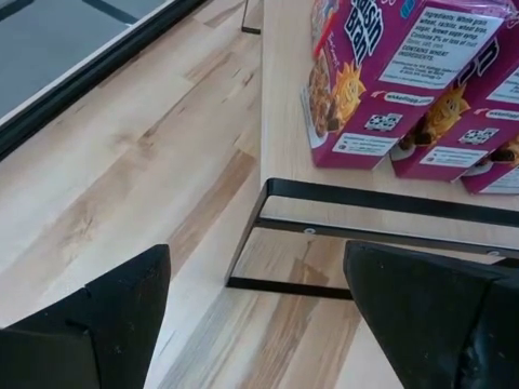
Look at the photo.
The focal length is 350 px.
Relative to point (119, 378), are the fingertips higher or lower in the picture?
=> Higher.
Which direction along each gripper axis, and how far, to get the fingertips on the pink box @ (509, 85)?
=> Right by 0.132 m / up by 0.049 m / forward by 0.085 m.
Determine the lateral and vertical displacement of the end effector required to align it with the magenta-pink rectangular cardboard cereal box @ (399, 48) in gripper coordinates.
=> Right by 0.070 m / up by 0.065 m.
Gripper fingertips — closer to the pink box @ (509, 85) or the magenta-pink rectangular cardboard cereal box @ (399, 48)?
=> The magenta-pink rectangular cardboard cereal box.
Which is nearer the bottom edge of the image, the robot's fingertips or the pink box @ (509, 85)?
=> The robot's fingertips.
